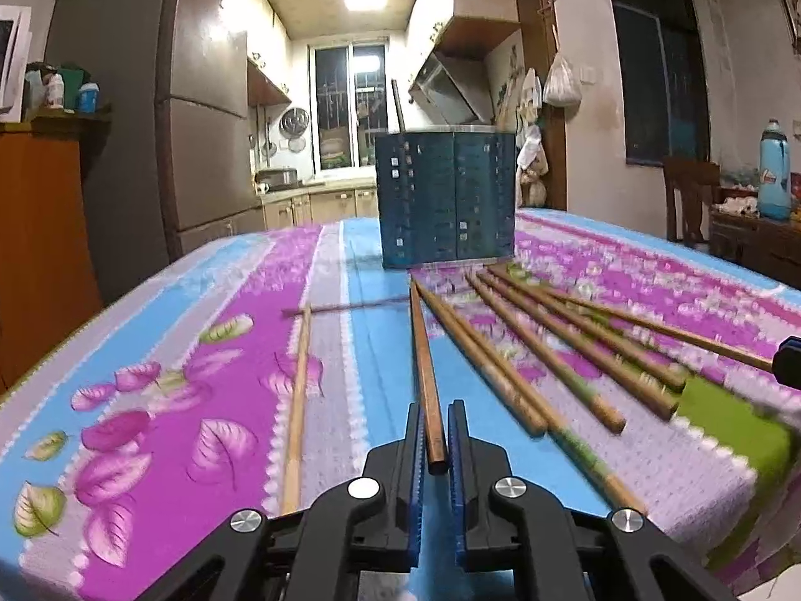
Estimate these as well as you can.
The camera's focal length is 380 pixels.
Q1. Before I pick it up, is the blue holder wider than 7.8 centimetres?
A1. yes

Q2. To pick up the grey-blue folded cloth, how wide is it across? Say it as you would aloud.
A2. not found

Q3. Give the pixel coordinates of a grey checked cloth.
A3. no grey checked cloth in this image

